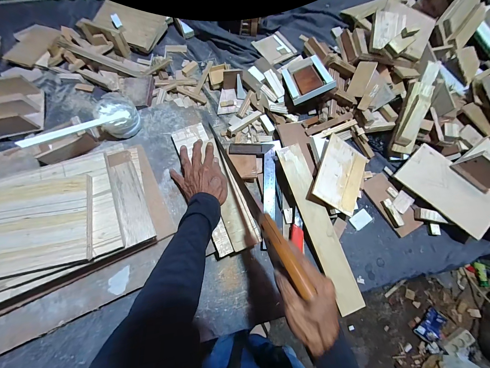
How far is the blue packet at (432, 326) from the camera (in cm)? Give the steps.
Opposite edges: (441, 314), (423, 340)
Real size ≈ 16.3 cm
Size in the image = sqrt((441 - 423)^2 + (340 - 314)^2) = 32 px
Focal length ≈ 210 px
Depth = focal length * real size / size in the image = 210 * 16.3 / 32 = 107.0 cm
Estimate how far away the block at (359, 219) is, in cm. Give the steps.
Opposite edges: (352, 226), (368, 213)
Real size ≈ 4.9 cm
Size in the image = sqrt((368 - 352)^2 + (226 - 213)^2) = 21 px
Depth = focal length * real size / size in the image = 210 * 4.9 / 21 = 49.0 cm
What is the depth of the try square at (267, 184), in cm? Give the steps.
Opposite edges: (273, 142), (271, 217)
Real size ≈ 17.9 cm
Size in the image = sqrt((273 - 271)^2 + (217 - 142)^2) = 75 px
Depth = focal length * real size / size in the image = 210 * 17.9 / 75 = 50.1 cm
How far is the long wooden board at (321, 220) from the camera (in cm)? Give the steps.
Opposite edges: (285, 147), (354, 312)
Real size ≈ 40.1 cm
Size in the image = sqrt((354 - 285)^2 + (312 - 147)^2) = 179 px
Depth = focal length * real size / size in the image = 210 * 40.1 / 179 = 47.0 cm
